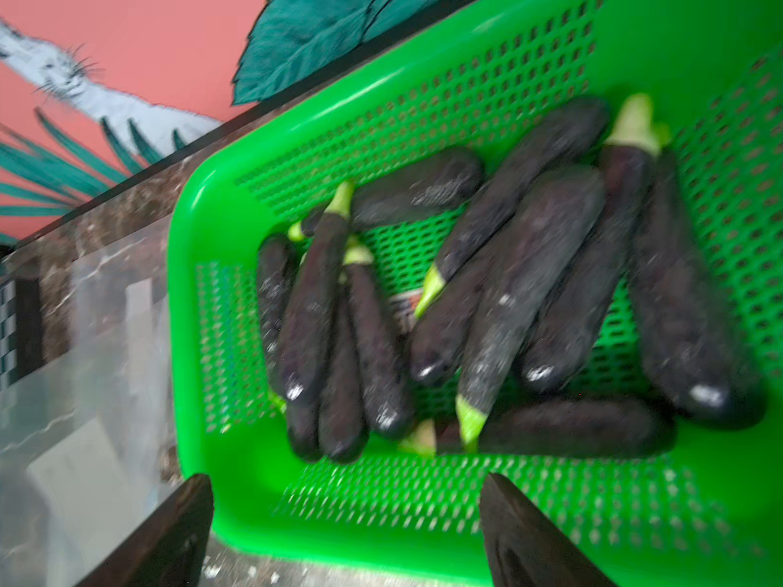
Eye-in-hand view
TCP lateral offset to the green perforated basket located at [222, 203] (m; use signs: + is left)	0.102
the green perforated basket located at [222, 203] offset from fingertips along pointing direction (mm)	216
